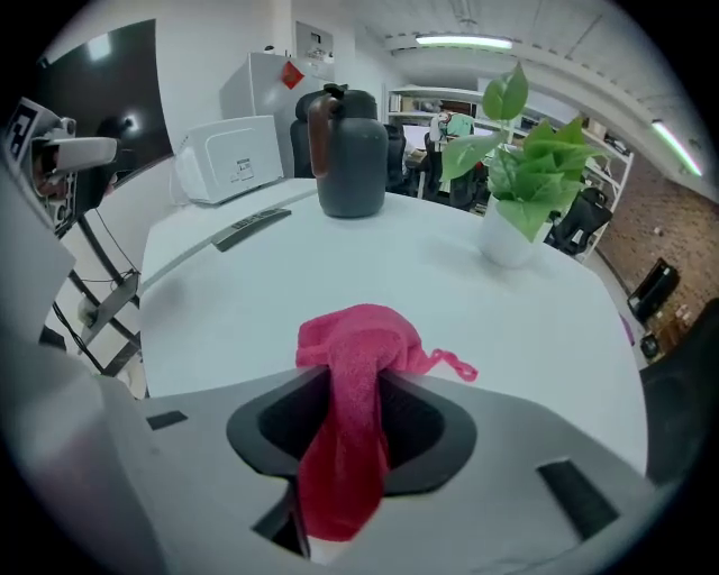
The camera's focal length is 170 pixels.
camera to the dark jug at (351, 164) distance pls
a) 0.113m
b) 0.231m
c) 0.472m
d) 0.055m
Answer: b
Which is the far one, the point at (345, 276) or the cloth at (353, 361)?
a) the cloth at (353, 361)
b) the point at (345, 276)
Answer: b
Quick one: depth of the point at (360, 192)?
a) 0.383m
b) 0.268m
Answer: b
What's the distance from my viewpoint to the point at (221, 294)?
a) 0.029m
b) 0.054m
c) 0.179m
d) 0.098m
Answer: c
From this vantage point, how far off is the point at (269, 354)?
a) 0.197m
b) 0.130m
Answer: b
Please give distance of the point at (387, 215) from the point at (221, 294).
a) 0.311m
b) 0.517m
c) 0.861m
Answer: a
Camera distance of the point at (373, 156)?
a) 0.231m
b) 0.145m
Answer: a
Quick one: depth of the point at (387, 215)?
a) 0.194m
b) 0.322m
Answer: b
